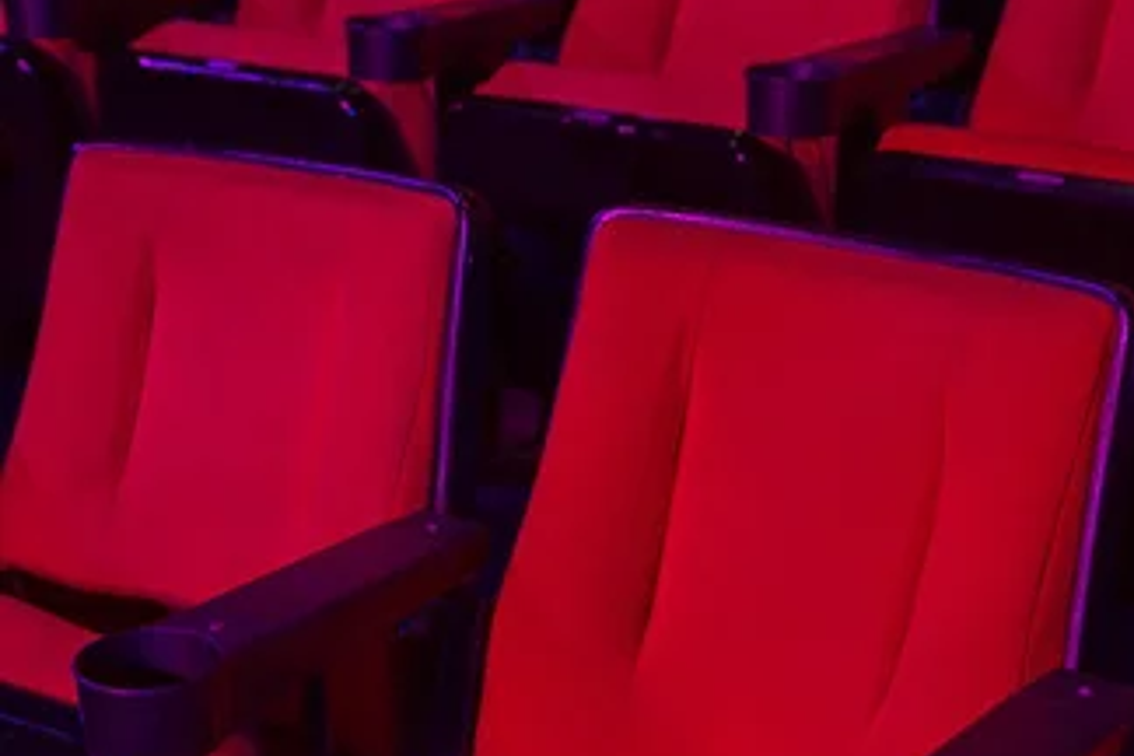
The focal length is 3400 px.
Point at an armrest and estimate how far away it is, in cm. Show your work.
Location: (260, 642)
Edges: (85, 733), (481, 530)
Size in the image = √((481 - 85)² + (733 - 530)²) = 445 px
Physical size ≈ 36.1 cm
Depth = focal length × physical size / size in the image = 3400 × 36.1 / 445 = 275.8 cm
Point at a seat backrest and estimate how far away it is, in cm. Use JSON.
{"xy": [757, 523], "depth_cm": 294.3}
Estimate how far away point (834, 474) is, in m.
2.907
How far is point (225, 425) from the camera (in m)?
3.271
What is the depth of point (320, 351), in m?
3.217
